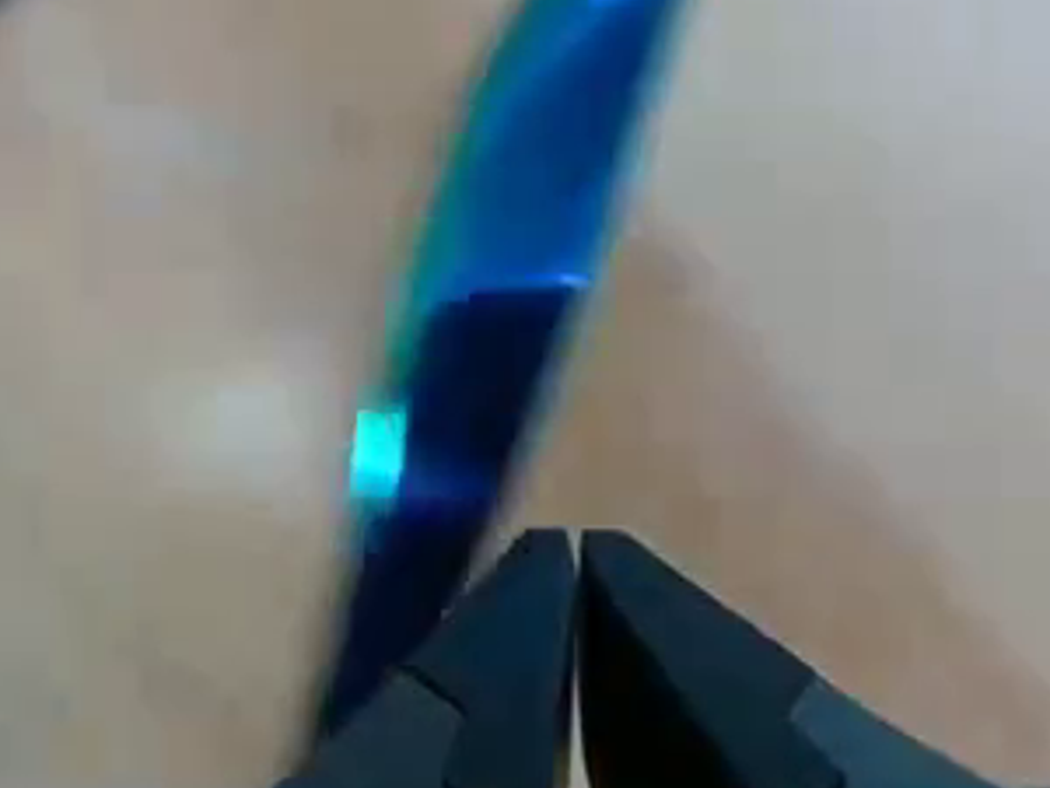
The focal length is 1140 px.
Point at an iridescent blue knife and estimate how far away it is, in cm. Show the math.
Location: (523, 211)
Edges: (414, 260), (572, 317)
Size in pixels = sqrt((572 - 414)^2 + (317 - 260)^2) = 168 px
True size ≈ 2.1 cm
Distance from the camera = focal length * true size / size in pixels = 1140 * 2.1 / 168 = 14.2 cm
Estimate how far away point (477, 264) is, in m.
0.140
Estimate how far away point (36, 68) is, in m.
0.140
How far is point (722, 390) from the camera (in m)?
0.141
